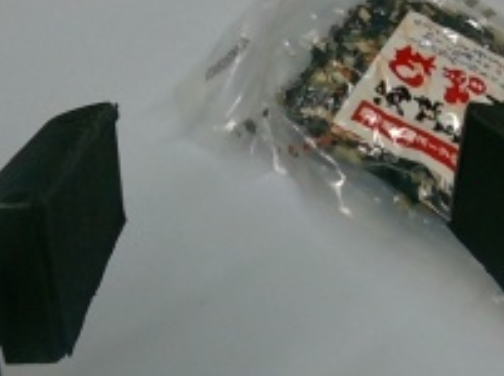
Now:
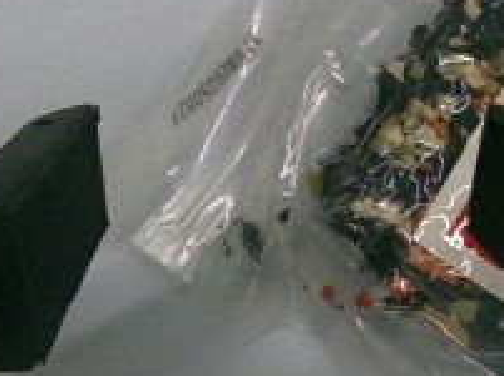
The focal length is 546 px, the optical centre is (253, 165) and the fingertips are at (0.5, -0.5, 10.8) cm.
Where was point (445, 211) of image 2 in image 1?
[349, 109]
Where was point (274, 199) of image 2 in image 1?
[260, 107]
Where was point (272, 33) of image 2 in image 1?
[254, 36]
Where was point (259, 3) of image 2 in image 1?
[245, 23]
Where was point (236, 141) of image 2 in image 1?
[239, 89]
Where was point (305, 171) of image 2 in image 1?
[274, 93]
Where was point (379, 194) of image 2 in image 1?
[315, 103]
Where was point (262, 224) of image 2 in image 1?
[255, 119]
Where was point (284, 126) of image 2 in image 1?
[263, 76]
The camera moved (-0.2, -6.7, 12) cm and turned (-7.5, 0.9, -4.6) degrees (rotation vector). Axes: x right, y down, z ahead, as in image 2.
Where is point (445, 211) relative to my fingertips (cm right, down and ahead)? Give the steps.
In image 1: (349, 109)
Lens distortion: small
Corrected for the turn = (349, 109) rotated by (7.5, -0.9, 4.6) degrees = (349, 43)
Parallax in y = 43 - 211 = -168 px
Pixels from centre = 43 - 165 = -122 px
Depth = (focal length * move down - pixels from centre * move ahead) / parallax = (546 * (-6.7) - (-122) * 12) / (-168) = (-3658.2 - (-1464)) / (-168) = -2194.2 / (-168) = 13.1 cm
Right of the camera = (x - centre x) * depth / focal length = (445 - 253) * 13.1 / 546 = 4.6 cm
Down from the camera = (y - centre y) * depth / focal length = (211 - 165) * 13.1 / 546 = 1.1 cm
From the fingertips = (right, down, depth) - fingertips = (4.6, 1.1, 13.1) - (0.5, -0.5, 10.8) = (4.1, 1.6, 2.3) cm
Between the fingers? no
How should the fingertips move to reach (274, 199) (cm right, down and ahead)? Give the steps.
In image 1: (260, 107)
Lens distortion: small
Corrected for the turn = (260, 107) rotated by (7.5, -0.9, 4.6) degrees = (259, 34)
Parallax in y = 34 - 199 = -165 px
Pixels from centre = 34 - 165 = -131 px
Depth = (focal length * move down - pixels from centre * move ahead) / parallax = (546 * (-6.7) - (-131) * 12) / (-165) = (-3658.2 - (-1572)) / (-165) = -2086.2 / (-165) = 12.6 cm
Right of the camera = (x - centre x) * depth / focal length = (274 - 253) * 12.6 / 546 = 0.5 cm
Down from the camera = (y - centre y) * depth / focal length = (199 - 165) * 12.6 / 546 = 0.8 cm
From the fingertips = (right, down, depth) - fingertips = (0.5, 0.8, 12.6) - (0.5, -0.5, 10.8) = (0.0, 1.3, 1.8) cm
Between the fingers? maybe
